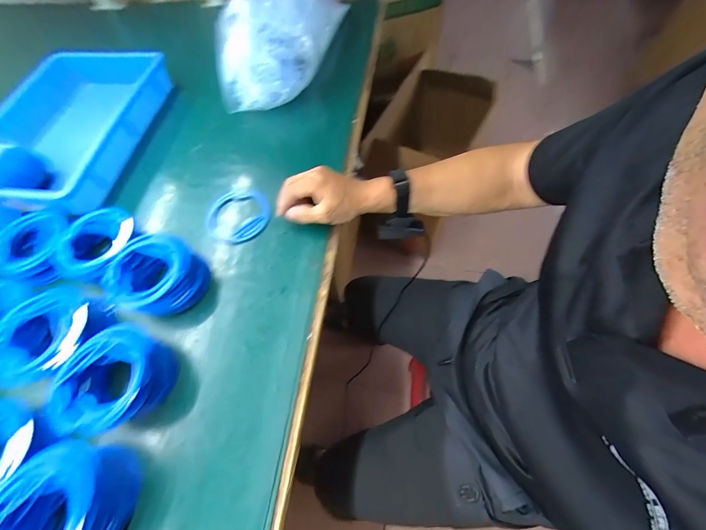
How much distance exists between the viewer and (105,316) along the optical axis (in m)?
0.39

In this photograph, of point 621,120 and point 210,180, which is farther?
point 210,180

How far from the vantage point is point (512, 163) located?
404mm

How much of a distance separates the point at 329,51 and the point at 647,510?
87.7 cm

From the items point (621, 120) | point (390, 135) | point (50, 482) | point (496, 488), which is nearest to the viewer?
point (621, 120)

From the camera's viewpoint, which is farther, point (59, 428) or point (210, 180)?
point (210, 180)

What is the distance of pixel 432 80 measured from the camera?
1169 millimetres

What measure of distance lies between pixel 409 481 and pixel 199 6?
1.10m

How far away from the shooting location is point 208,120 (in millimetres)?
558

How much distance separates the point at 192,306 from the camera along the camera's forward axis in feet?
1.39

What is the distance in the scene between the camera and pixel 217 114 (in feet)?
1.84

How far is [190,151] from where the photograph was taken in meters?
0.55

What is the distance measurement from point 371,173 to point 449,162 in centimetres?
62.1

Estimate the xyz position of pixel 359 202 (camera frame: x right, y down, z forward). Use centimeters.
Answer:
(0.9, -8.8, 43.1)

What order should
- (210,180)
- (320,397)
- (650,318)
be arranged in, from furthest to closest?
(320,397)
(210,180)
(650,318)

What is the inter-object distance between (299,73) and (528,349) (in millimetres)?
601

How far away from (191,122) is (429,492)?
74.0 cm

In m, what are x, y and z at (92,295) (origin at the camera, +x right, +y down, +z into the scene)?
(-0.339, 0.040, 0.401)

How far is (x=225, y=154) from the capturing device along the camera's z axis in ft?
1.78

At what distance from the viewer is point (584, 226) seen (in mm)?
274

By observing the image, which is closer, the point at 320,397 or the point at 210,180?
the point at 210,180

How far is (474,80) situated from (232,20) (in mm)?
1059

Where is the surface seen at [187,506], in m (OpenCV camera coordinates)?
(-0.171, 0.250, 0.318)
